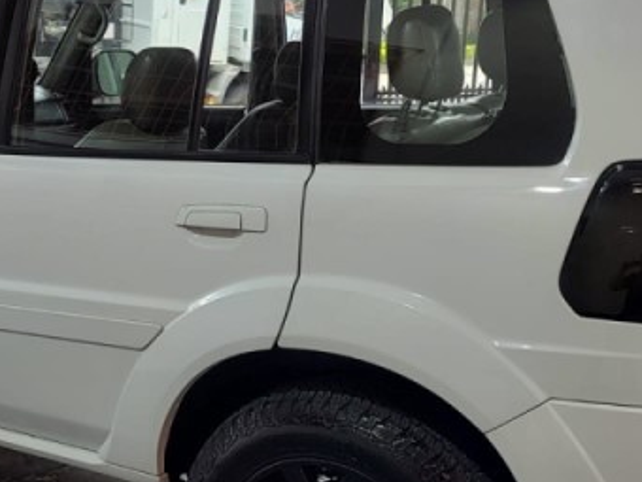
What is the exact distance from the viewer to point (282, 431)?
2063mm

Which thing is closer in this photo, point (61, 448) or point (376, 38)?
point (376, 38)

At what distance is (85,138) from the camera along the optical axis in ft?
7.68

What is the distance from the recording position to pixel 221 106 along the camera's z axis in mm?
2180

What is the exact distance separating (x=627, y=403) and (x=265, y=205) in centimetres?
78

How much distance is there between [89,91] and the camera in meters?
2.41

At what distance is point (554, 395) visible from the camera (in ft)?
6.12

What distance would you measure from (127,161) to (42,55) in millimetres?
431

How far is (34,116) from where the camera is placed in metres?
2.42

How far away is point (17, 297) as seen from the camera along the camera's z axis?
2346mm

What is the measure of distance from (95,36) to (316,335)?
3.22 ft

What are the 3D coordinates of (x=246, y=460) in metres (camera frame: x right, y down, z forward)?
(-0.16, 0.47, 2.12)

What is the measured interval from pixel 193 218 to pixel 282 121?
0.28 metres

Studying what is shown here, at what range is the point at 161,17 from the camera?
7.79 ft

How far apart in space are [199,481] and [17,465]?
1.41 metres

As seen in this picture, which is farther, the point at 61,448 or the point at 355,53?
the point at 61,448

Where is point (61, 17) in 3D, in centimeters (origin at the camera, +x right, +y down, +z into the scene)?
(-65, -56, 243)

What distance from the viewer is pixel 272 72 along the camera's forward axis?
2.15 m

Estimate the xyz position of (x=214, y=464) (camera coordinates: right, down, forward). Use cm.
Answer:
(-24, 50, 216)

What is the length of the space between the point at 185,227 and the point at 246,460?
20.5 inches
